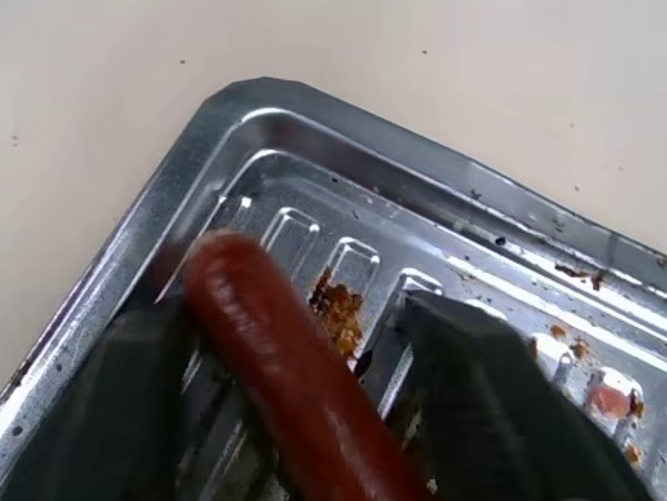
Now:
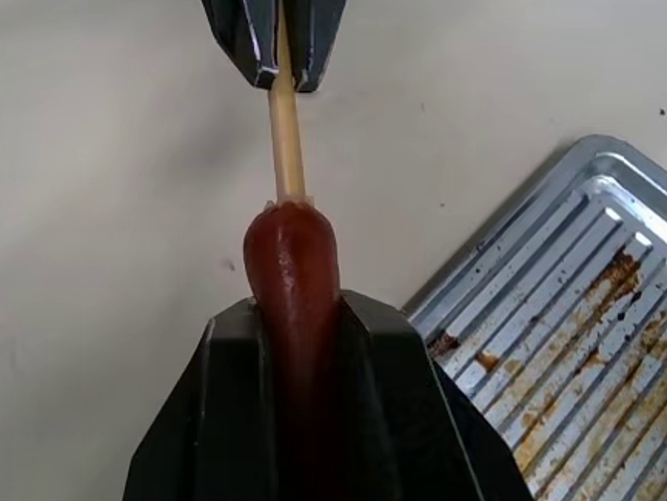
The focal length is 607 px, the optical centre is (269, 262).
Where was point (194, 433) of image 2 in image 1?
on the gripper
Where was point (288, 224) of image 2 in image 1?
moved
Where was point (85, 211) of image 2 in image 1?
out of view
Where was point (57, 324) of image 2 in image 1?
out of view
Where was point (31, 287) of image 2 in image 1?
out of view
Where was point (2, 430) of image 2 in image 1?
out of view
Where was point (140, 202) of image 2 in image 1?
out of view
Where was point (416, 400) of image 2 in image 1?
on the gripper
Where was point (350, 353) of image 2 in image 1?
on the gripper
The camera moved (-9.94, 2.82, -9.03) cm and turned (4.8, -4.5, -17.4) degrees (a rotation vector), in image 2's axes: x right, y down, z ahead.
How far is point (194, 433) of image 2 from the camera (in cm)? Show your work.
Match in image 1: it moves with the camera, so can't triangulate
Depth ≈ 6.5 cm
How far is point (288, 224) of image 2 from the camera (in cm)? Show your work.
Match in image 1: it moved, so can't triangulate
Depth ≈ 9.2 cm
